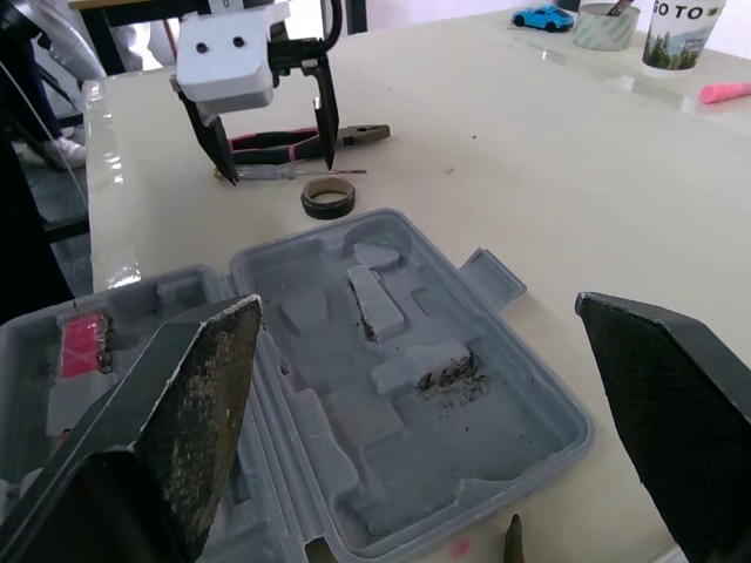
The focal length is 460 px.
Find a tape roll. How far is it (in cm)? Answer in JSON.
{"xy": [319, 210], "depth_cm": 34.8}
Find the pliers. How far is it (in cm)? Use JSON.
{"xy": [279, 147], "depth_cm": 42.2}
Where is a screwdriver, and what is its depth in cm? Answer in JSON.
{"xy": [247, 170], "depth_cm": 39.4}
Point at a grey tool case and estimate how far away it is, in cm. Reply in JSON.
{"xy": [405, 416], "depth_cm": 21.5}
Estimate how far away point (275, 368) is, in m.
0.22
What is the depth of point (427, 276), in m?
0.28
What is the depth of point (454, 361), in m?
0.23
